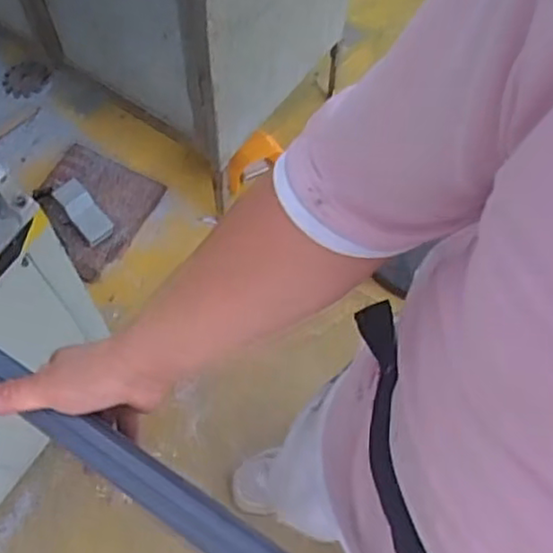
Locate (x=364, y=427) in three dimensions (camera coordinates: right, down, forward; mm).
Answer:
(62, 107, 533)

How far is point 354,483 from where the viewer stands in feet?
1.771

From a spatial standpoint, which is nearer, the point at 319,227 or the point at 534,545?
the point at 534,545

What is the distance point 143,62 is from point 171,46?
10.3 centimetres

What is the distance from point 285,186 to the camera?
0.425 meters

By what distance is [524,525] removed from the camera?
1.123ft

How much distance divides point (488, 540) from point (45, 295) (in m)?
1.086

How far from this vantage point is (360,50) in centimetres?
197.0

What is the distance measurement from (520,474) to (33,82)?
1880 mm

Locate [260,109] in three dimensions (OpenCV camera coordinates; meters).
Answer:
(-0.041, -0.392, 1.502)

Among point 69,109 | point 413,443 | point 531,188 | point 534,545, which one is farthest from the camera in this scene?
point 69,109

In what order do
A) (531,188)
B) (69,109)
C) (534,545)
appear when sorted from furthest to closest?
(69,109)
(534,545)
(531,188)

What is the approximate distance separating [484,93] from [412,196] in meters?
0.102

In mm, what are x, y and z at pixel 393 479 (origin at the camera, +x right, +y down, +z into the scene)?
(69, 121, 452)

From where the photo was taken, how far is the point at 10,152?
6.002ft

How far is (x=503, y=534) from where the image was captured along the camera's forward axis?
0.358m

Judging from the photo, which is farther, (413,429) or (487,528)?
(413,429)

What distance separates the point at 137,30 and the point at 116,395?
92.0cm

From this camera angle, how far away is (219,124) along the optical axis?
140.4 centimetres

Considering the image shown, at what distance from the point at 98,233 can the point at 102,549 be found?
0.704 meters

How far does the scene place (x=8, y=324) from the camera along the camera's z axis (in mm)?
1301

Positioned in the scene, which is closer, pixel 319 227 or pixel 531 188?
pixel 531 188

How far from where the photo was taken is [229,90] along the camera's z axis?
4.390ft
